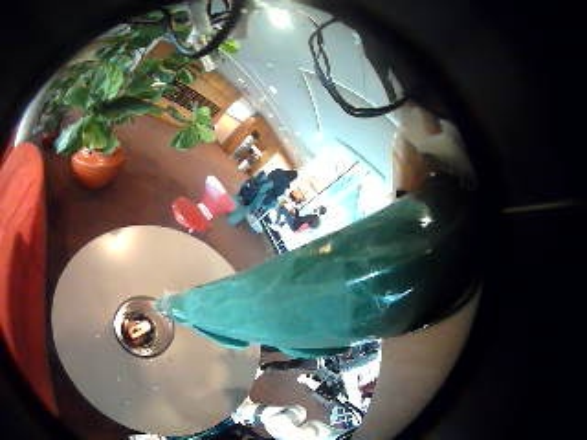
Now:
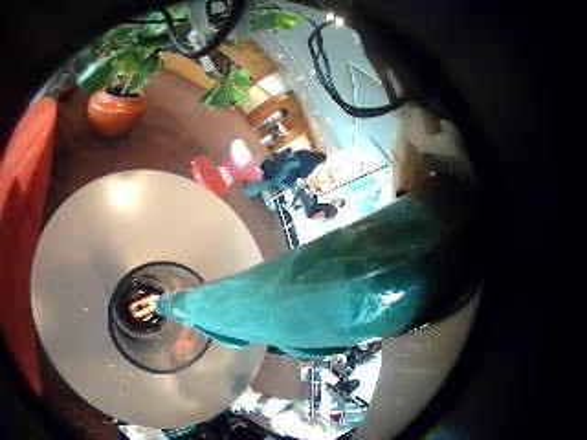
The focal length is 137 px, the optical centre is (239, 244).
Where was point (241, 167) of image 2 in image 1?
[218, 201]
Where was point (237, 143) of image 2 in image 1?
[210, 180]
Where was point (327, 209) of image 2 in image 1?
[310, 220]
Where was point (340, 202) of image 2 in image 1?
[320, 210]
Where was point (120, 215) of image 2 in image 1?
[114, 267]
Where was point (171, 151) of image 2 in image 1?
[154, 194]
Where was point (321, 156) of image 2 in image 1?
[293, 172]
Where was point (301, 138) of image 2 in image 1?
[276, 155]
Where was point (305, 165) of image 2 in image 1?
[279, 185]
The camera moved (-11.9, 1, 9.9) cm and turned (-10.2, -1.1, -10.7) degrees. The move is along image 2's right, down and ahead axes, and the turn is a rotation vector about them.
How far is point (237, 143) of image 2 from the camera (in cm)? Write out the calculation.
Match in image 1: (210, 180)
Lens distortion: too large to triangulate
Depth by eye ≈ 123.7 cm
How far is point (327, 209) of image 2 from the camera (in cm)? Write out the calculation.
Match in image 1: (310, 220)
Lens distortion: too large to triangulate
Depth by eye ≈ 232.3 cm
